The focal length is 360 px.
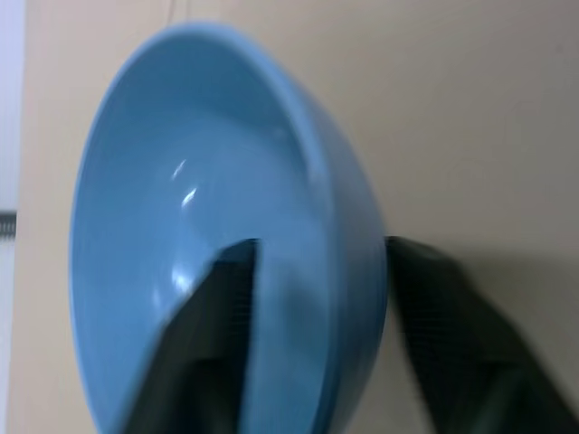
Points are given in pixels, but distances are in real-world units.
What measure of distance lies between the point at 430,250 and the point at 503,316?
2.0cm

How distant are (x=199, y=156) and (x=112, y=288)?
79mm

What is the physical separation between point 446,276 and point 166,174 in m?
0.129

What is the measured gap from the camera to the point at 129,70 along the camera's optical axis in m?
0.118

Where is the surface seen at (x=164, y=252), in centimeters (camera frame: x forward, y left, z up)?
(17.6, 6.2, -1.7)

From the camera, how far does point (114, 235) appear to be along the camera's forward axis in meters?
0.171

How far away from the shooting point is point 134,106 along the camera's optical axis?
135 mm

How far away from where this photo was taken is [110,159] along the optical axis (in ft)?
0.514

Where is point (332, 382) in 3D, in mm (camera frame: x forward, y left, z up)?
(71, -9, -33)

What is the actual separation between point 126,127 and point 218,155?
0.039m

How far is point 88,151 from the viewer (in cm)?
15.8

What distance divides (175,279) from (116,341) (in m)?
0.039

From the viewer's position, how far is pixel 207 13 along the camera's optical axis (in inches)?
7.76

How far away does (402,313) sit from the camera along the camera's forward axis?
0.274ft

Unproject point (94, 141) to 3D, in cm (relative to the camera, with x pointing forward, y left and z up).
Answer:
(15.4, 8.5, 3.4)

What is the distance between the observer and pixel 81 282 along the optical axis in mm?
171

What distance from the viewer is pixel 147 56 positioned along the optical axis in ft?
0.364
